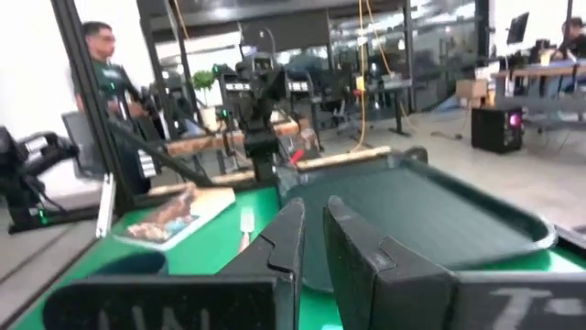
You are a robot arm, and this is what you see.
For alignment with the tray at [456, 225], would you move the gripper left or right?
Right for the tray at [456, 225].
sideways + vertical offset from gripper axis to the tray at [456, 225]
It's 24 centimetres to the right and 19 centimetres down in the gripper's frame.
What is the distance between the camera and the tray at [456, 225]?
About 44 centimetres.
